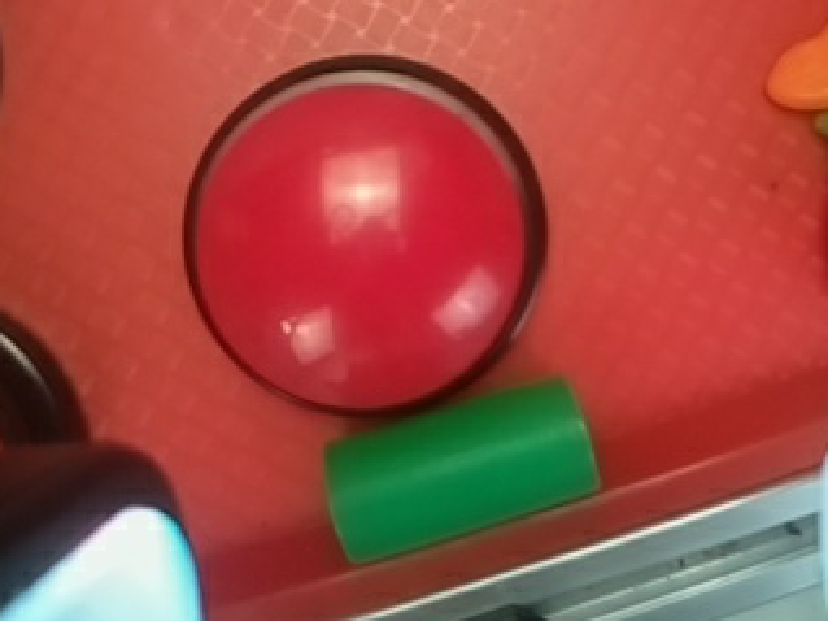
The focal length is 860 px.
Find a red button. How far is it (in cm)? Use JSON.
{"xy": [364, 203], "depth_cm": 17.8}
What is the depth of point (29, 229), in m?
0.207
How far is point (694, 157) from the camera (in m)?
0.223
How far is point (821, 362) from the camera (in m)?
0.228
